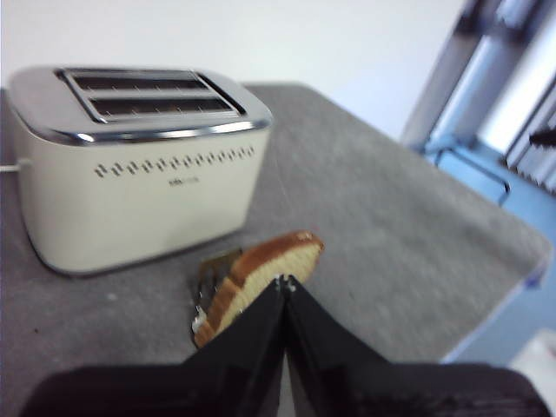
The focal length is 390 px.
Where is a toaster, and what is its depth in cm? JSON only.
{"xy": [140, 161], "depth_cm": 36.0}
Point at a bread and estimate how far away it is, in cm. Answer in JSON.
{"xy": [292, 254], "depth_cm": 33.7}
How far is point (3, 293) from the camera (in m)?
0.40
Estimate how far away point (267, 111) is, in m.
0.47
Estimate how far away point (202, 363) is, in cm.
7.8
